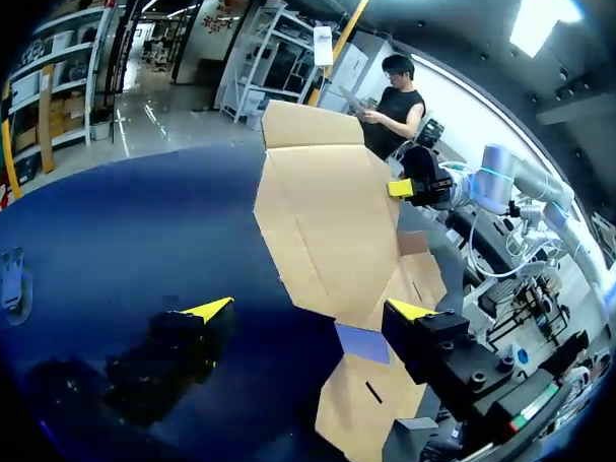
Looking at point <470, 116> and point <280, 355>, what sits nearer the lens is point <280, 355>.
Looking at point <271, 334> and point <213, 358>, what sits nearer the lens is point <213, 358>.
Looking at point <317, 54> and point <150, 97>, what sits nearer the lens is point <317, 54>.
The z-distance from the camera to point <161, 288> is 191 millimetres.
